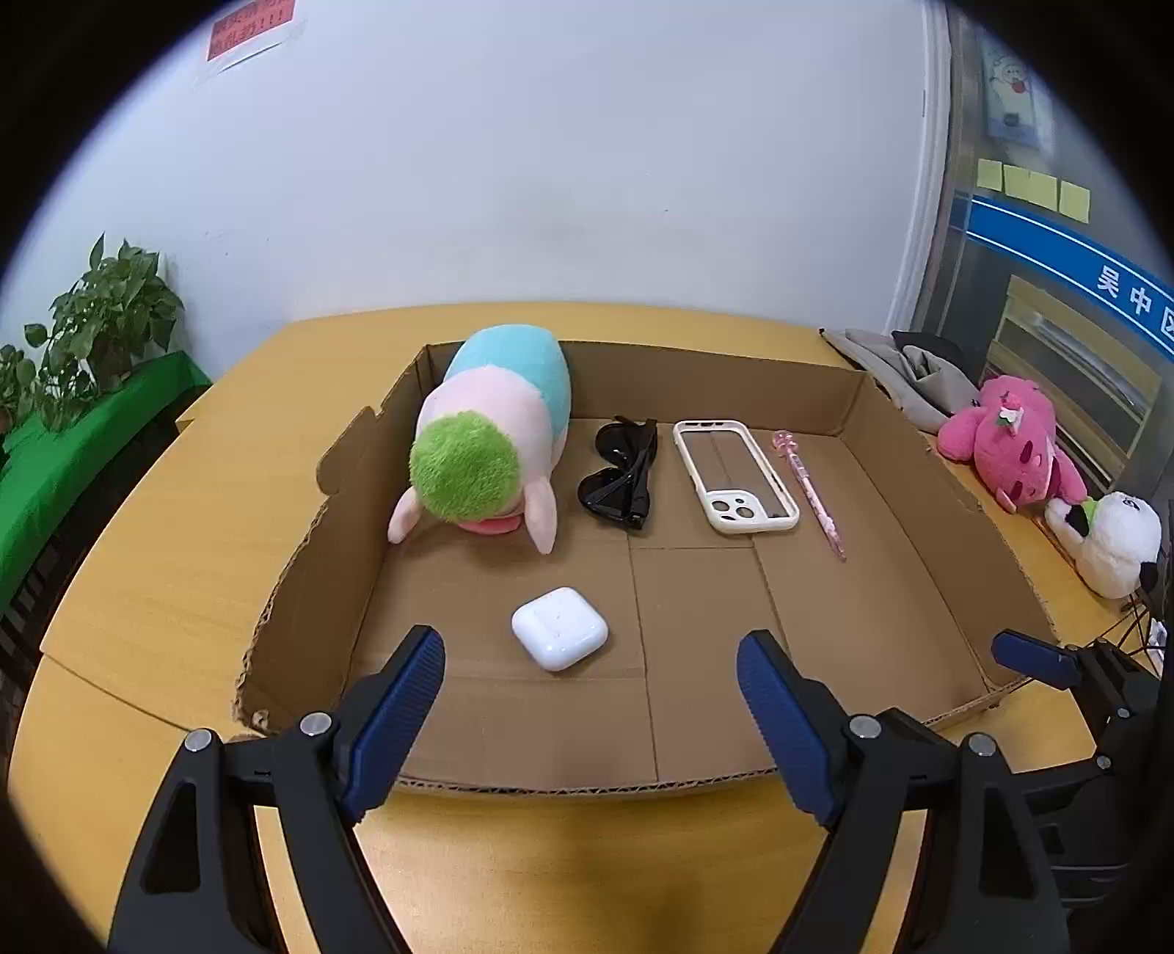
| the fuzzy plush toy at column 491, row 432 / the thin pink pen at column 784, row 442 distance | 11.5 inches |
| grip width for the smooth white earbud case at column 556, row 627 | 1.6 inches |
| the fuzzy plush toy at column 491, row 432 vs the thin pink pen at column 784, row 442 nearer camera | the fuzzy plush toy |
